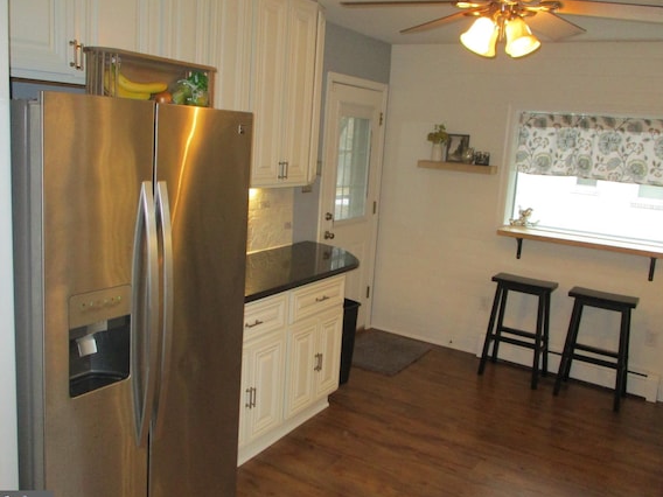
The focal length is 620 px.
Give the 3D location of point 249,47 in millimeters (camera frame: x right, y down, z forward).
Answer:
(-434, -1062, 3247)

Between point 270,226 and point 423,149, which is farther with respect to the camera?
point 423,149

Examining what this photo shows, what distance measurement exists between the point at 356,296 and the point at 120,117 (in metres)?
3.55

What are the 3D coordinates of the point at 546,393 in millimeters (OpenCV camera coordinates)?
(1527, 1030, 4381)

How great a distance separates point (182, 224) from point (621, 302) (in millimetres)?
3180

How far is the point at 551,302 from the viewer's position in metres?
4.73

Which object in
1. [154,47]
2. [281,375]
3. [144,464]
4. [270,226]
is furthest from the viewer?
[270,226]

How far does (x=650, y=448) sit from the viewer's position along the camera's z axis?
145 inches

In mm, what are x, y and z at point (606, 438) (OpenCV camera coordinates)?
(1686, 1163, 3790)

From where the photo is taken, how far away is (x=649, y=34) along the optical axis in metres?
3.90

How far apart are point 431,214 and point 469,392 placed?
1559 millimetres

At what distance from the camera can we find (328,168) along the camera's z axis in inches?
181

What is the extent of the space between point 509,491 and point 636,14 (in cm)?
228

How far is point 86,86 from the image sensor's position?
2.25 meters

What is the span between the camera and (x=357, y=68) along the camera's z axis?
4734 millimetres

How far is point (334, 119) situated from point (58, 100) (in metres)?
2.98

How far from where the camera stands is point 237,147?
2.43m

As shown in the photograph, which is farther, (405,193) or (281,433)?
(405,193)

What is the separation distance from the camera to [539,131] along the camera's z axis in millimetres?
4722

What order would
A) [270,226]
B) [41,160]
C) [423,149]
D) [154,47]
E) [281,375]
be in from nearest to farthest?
1. [41,160]
2. [154,47]
3. [281,375]
4. [270,226]
5. [423,149]

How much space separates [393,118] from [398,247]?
3.65ft

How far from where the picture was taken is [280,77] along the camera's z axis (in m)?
3.52

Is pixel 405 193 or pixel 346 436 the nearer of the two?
pixel 346 436
